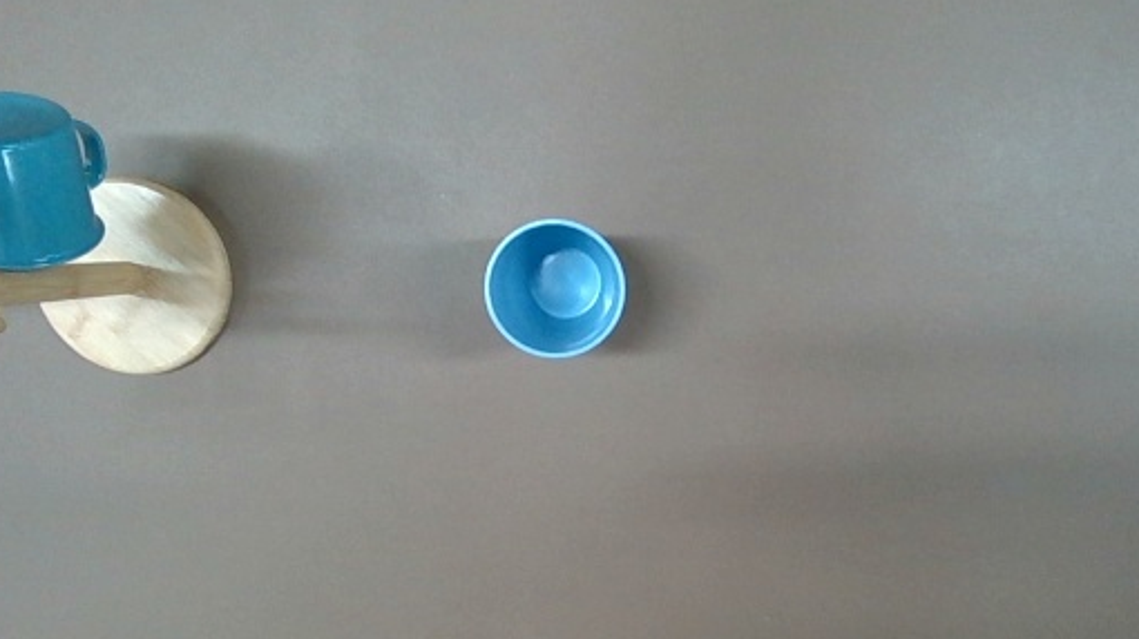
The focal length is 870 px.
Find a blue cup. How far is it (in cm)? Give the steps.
Location: (18, 166)
Edge pixels: (16, 94), (16, 269)
Span in pixels = 269 - 94 = 175 px
Physical span ~ 9.0 cm
Depth = focal length * physical span / span in pixels = 870 * 9.0 / 175 = 44.7 cm
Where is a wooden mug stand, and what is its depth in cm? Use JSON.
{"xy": [137, 304], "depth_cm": 58.1}
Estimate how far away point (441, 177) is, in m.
0.58
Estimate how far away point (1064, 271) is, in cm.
59.0
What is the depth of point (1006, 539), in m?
0.63
